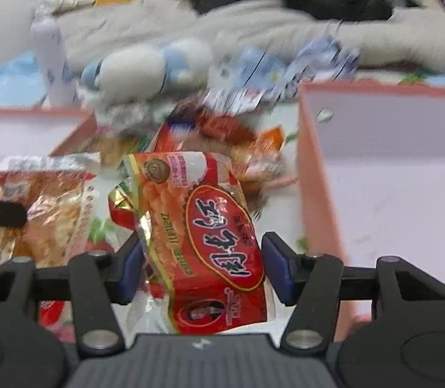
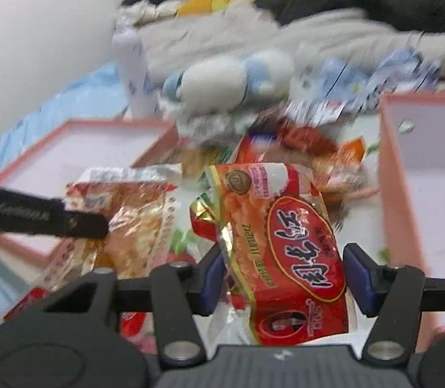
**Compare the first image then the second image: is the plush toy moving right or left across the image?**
Right

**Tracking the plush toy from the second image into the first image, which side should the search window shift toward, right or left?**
Left

